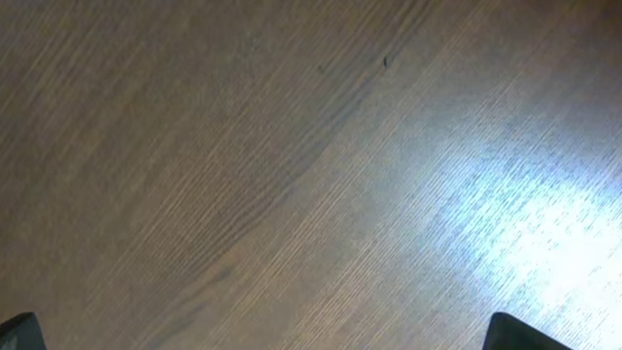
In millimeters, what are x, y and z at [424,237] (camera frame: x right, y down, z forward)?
(87, 49, 338)

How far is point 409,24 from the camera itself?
0.314m

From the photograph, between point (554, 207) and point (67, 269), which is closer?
point (67, 269)

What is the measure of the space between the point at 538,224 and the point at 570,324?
0.094 metres

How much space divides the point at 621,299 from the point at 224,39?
0.383 meters

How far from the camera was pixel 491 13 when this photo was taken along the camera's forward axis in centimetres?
32.3

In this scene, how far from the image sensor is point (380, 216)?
0.330m

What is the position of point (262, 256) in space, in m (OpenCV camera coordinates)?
(-0.038, 0.062, 0.319)

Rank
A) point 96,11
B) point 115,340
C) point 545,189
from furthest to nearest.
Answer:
point 545,189
point 115,340
point 96,11

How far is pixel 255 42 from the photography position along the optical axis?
298 millimetres

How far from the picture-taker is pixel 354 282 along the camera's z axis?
1.093 feet

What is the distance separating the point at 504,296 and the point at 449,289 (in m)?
0.047

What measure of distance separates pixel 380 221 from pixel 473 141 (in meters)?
0.093

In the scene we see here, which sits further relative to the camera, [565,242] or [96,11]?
[565,242]

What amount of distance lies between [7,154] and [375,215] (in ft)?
0.895

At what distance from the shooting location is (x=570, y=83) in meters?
0.341

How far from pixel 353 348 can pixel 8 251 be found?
27.4 centimetres

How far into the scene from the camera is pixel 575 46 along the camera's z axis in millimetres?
337

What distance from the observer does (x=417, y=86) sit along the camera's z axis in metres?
0.321

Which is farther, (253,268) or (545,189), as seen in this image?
(545,189)

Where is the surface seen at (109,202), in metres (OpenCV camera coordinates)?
(-0.147, 0.020, 0.295)

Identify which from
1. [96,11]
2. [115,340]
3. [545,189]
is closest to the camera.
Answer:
[96,11]

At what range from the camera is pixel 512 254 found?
1.154ft
